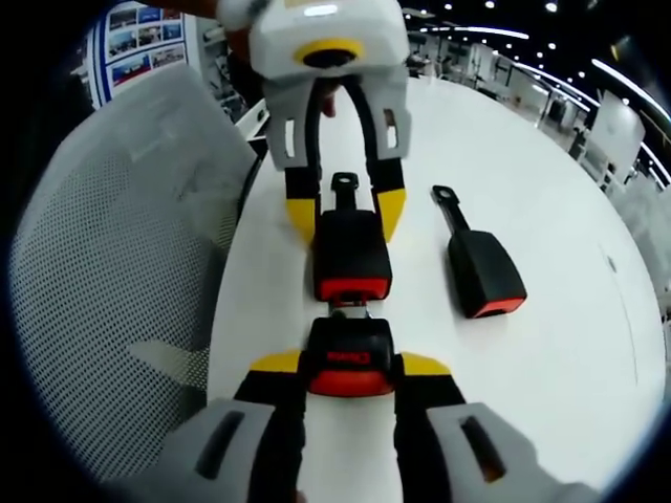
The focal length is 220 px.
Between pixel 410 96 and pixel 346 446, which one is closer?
pixel 346 446

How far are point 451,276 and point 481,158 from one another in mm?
276

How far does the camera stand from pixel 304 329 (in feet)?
0.47

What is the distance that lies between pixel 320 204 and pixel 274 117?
7.0 cm

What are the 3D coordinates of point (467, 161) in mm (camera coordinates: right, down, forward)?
(196, -150, 287)

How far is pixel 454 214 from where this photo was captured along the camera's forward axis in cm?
20.0

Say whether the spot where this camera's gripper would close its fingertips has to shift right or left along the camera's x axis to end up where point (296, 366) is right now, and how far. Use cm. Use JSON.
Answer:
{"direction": "left", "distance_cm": 2.5}

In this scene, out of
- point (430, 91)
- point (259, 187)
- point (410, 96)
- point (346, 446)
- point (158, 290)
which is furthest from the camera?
point (430, 91)

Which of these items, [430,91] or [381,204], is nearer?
[381,204]

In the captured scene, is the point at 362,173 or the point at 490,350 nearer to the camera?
the point at 490,350

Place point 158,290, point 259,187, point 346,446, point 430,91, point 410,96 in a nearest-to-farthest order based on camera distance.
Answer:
point 346,446
point 158,290
point 259,187
point 410,96
point 430,91

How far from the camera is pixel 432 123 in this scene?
1.264ft

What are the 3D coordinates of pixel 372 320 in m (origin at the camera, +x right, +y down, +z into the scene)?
(0.018, 0.037, 0.126)

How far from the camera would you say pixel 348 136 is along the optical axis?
1.030 feet

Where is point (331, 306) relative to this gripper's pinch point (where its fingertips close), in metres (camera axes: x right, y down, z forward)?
(-0.011, -0.030, 0.014)

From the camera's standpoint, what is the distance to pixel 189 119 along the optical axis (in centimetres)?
15.5

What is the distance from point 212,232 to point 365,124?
0.555ft

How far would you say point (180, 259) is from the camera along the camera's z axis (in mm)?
151

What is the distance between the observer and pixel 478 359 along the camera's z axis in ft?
0.41

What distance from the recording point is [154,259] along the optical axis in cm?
12.6

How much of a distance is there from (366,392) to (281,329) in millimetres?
71

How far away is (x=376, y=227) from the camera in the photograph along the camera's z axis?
15.8cm

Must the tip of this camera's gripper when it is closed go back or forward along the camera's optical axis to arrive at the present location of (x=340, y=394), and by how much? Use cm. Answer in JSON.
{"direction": "back", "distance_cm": 2.1}

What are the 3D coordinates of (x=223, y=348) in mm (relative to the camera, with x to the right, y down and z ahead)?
(-84, 65, 131)

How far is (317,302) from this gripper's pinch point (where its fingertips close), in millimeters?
47

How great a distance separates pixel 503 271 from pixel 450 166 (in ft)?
0.66

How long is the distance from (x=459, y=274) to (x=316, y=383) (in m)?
0.13
